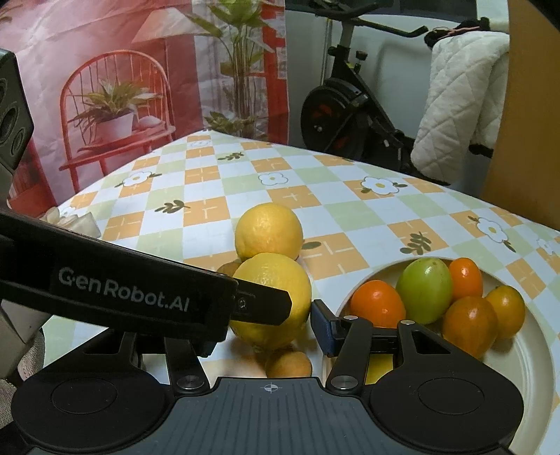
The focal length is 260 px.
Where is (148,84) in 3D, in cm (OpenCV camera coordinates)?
(-41.3, -55.0, 69.7)

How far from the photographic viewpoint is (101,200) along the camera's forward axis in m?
0.35

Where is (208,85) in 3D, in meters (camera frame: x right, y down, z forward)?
(-0.223, -0.587, 0.811)

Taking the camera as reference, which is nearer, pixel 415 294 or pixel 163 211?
pixel 415 294

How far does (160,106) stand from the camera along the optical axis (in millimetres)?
772

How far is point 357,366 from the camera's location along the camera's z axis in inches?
2.52

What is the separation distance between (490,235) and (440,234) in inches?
3.48

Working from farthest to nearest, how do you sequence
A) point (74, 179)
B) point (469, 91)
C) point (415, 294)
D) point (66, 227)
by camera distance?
point (74, 179) > point (469, 91) > point (66, 227) > point (415, 294)

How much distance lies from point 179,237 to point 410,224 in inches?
10.16

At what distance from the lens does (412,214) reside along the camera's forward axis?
0.932 feet

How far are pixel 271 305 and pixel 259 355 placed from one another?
6.8 cm

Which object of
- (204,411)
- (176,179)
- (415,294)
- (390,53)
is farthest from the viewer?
(390,53)

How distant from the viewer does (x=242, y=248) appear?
0.647 feet

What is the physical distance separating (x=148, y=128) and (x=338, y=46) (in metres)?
0.88

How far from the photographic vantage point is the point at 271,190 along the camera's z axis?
0.33 m

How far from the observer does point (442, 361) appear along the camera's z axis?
0.06m

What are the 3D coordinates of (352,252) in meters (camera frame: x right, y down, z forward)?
(0.079, 0.007, 0.240)

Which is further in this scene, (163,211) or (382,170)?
(382,170)

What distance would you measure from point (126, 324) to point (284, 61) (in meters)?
1.14

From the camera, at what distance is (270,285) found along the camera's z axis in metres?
0.13

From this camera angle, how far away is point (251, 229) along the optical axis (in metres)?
0.20

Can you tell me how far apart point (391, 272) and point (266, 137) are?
39.38 inches

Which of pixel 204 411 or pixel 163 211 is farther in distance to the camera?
pixel 163 211
